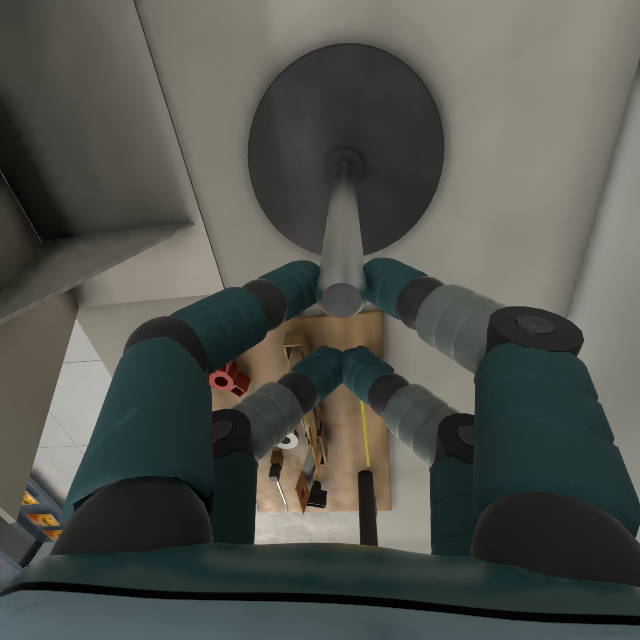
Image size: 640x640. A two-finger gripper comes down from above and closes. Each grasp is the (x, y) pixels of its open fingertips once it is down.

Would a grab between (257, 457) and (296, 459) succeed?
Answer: Yes

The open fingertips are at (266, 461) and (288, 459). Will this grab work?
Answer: Yes

